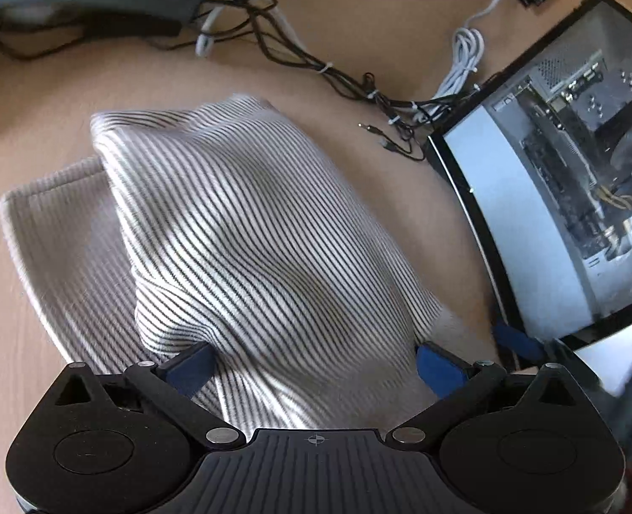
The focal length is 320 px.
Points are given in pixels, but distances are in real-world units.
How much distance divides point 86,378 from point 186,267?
6.6cm

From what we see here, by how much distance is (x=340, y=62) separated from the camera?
364 millimetres

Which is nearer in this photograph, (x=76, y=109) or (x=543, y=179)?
(x=76, y=109)

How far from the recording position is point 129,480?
4.0 cm

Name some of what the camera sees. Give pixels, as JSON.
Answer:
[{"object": "desk", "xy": [402, 239]}]

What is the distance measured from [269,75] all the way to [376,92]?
0.158m

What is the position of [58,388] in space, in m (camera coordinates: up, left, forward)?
(-0.038, 0.075, 0.063)

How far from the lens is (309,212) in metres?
0.169

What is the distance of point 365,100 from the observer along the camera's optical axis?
1.300 feet

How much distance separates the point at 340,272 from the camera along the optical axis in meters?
0.159

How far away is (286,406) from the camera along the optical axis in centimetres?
13.0

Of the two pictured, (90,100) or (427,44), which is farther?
(427,44)

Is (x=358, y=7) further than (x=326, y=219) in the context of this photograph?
Yes

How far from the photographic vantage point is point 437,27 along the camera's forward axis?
32.3 centimetres

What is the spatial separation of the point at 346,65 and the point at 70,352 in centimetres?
42.7

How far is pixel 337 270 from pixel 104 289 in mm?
116

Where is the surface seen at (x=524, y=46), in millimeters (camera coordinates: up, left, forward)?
(332, -326, 330)

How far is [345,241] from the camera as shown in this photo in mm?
169
